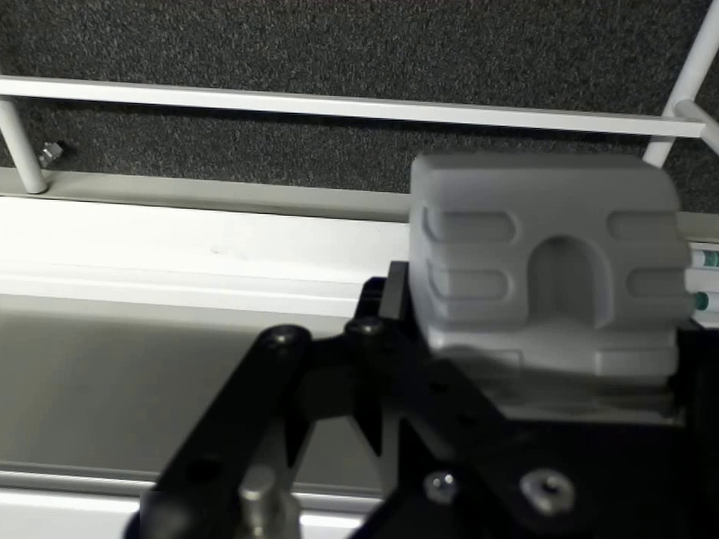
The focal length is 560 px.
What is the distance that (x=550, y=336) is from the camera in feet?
0.423

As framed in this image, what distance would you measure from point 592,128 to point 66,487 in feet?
2.672

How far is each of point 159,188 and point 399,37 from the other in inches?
23.02

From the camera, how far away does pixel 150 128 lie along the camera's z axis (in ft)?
3.775

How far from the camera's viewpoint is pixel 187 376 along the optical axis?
79.9 cm

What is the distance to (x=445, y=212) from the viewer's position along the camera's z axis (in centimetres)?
13.2

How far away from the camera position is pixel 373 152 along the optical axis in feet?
3.723

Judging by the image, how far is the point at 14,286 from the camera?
0.520 metres

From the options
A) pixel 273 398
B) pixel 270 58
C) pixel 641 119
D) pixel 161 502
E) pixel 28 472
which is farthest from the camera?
pixel 270 58

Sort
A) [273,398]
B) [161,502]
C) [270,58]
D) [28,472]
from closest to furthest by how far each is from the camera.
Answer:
1. [161,502]
2. [273,398]
3. [28,472]
4. [270,58]

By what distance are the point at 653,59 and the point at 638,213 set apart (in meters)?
1.021

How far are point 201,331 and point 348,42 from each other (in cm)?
56.9

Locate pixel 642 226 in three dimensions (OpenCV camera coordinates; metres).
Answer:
(0.069, -0.010, 0.132)

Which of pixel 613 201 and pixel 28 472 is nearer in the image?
pixel 613 201

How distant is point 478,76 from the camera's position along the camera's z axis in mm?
1013

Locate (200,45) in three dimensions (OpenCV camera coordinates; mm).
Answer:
(-292, -413, 1036)

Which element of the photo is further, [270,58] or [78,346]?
[270,58]

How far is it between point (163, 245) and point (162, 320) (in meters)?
0.433

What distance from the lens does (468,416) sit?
0.097m

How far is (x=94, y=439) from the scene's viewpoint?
2.348ft

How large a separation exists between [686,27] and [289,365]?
1088 millimetres

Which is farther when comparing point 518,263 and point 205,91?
point 205,91

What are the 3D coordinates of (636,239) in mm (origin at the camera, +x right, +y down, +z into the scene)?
(67, -7, 131)
